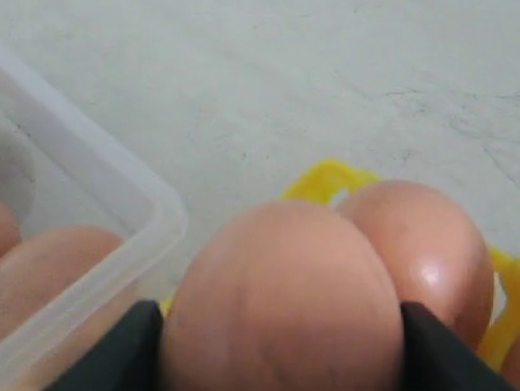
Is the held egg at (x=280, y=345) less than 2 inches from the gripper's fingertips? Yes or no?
Yes.
